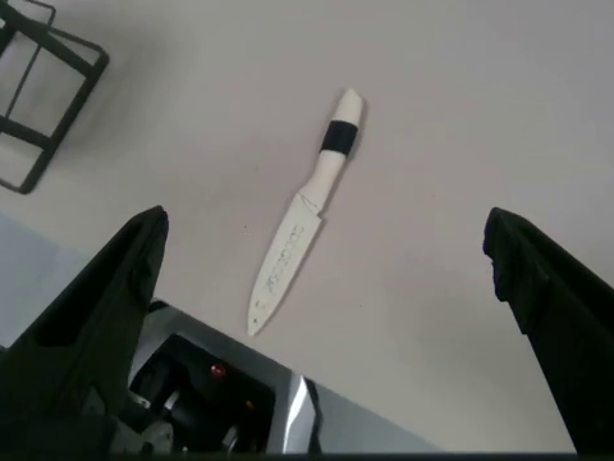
Seen from the camera, the point at (260, 105) lies at a depth of 32.1 cm.
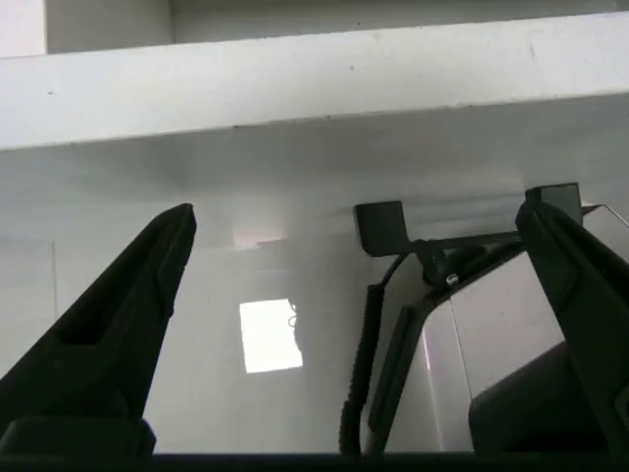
Seen from the camera, the point at (41, 315) lies at a depth of 56.0 cm.
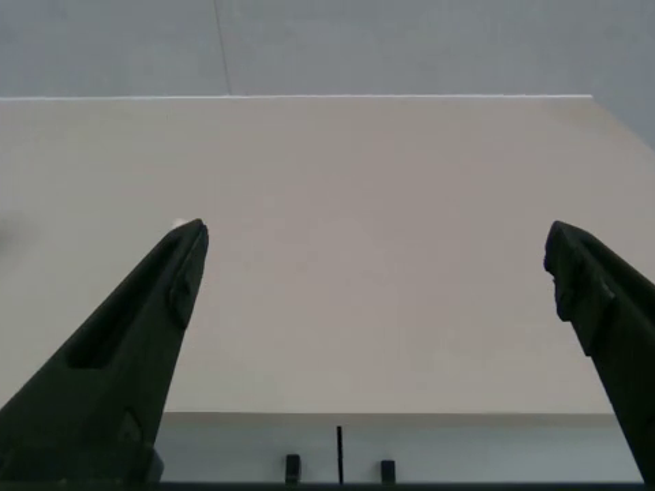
Seen from the camera, the point at (90, 446) lies at a depth of 6.4 cm.
